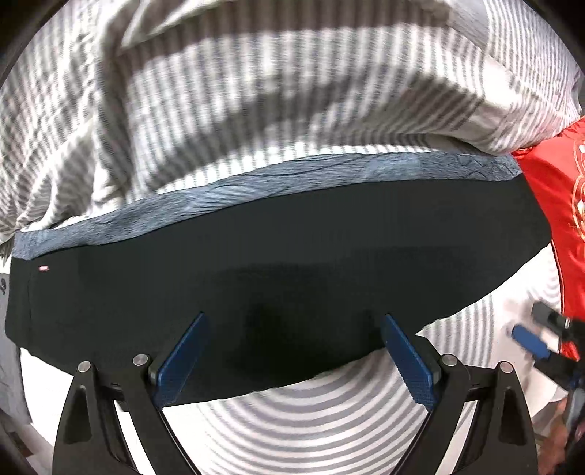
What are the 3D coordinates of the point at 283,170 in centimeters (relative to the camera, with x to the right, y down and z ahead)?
(-1.2, -7.6, 21.3)

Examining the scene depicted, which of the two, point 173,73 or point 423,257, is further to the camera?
point 423,257

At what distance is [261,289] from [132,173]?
191 mm

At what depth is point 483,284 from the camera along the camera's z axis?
0.549 ft

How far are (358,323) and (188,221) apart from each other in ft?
0.588

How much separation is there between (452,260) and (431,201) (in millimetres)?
65

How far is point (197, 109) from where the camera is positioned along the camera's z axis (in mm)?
153

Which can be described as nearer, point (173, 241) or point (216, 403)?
point (216, 403)

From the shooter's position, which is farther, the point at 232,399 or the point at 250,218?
the point at 250,218

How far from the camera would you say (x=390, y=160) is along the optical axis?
0.217 meters

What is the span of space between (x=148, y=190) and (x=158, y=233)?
0.213 ft

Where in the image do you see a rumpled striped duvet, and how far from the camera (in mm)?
(255, 91), 152 mm

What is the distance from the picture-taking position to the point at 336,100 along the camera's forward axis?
0.553ft

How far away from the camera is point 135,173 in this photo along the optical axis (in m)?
0.192

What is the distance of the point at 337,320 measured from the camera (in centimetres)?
17.2

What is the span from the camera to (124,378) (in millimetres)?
55

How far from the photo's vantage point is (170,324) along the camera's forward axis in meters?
0.168

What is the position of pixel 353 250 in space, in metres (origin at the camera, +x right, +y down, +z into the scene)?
(0.049, 0.002, 0.187)

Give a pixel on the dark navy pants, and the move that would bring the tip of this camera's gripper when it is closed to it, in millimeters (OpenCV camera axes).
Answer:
(277,255), offset (-14, -29, 58)

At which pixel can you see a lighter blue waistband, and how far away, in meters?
[255,197], 0.205 meters

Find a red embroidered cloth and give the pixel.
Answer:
(559,219)

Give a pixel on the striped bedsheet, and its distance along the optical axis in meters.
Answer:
[292,420], 0.148 meters
